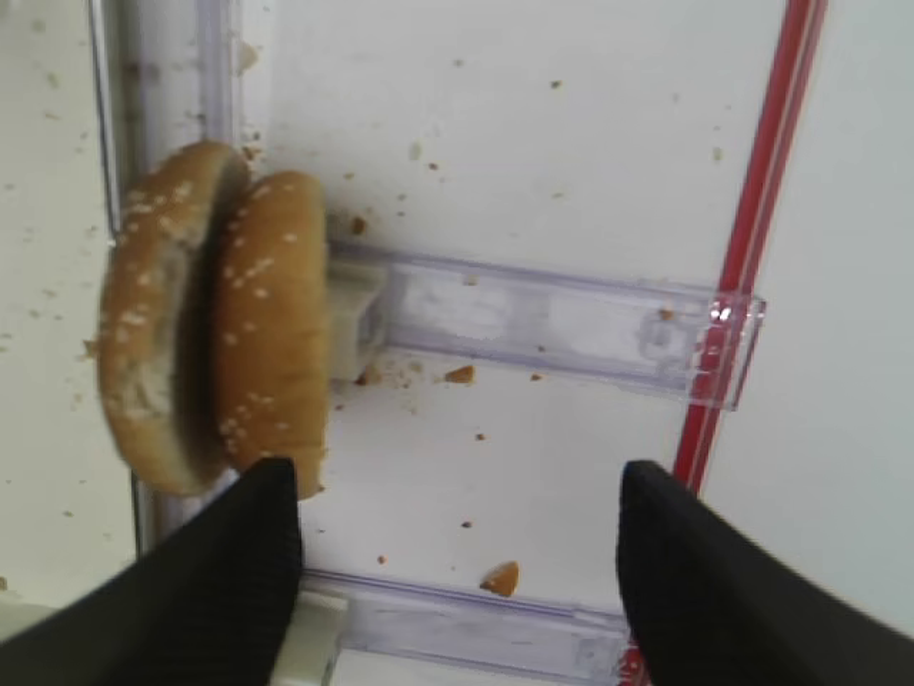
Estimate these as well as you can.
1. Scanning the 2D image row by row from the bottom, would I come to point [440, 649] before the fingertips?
yes
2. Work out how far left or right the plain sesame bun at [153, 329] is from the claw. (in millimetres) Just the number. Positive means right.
-61
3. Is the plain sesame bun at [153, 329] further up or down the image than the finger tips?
up
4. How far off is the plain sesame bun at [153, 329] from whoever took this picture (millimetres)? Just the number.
140
